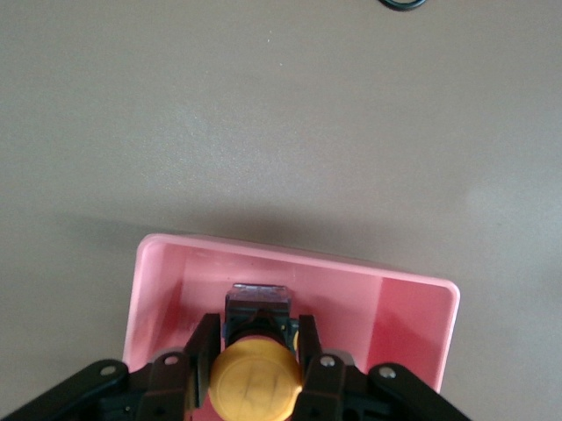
What is the distance between the camera and the spot at column 213, row 214? Round it.
Answer:
about 21 cm
What is the distance between the camera and the spot at column 53, row 388? Round it.
Answer:
about 10 cm
What is the distance between the camera and the spot at column 0, row 194? Round it.
Answer:
about 20 cm
What is the distance between the camera and the spot at column 334, row 120? Round it.
Answer:
about 21 cm
What is the distance between the camera and the spot at column 491, row 256? Round it.
Answer:
about 23 cm
